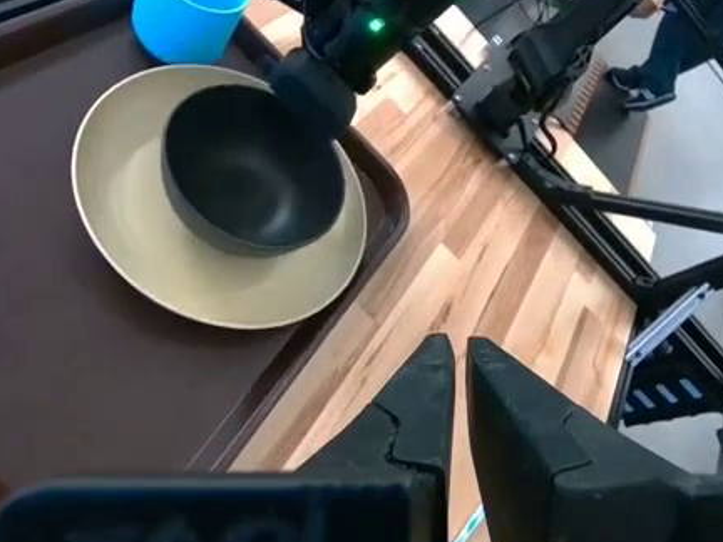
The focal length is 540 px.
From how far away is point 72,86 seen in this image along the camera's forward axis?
47.8cm

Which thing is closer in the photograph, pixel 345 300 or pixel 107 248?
pixel 107 248

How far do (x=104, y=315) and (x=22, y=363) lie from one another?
2.36 inches

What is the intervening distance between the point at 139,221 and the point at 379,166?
0.26 metres

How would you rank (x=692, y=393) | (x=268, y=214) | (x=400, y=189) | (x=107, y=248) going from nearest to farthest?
(x=107, y=248)
(x=268, y=214)
(x=400, y=189)
(x=692, y=393)

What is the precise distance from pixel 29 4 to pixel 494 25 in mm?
2291

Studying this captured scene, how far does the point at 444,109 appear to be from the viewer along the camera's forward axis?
72.9 centimetres

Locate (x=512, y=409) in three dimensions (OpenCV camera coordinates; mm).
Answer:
(21, 19, 73)

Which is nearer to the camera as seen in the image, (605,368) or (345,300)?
(345,300)

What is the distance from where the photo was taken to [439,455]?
6.3cm

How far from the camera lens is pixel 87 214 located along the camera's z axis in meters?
0.41

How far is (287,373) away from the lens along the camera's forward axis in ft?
1.50

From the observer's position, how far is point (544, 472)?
0.06m

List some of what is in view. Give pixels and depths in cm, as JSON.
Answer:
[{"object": "blue cup", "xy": [191, 4], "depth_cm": 45.9}]

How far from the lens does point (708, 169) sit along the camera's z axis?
3269 mm

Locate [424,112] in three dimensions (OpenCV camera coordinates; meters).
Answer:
(0.083, -0.207, 0.705)

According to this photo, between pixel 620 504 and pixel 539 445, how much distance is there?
0.072 ft

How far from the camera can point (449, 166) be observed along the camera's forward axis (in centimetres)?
69.3
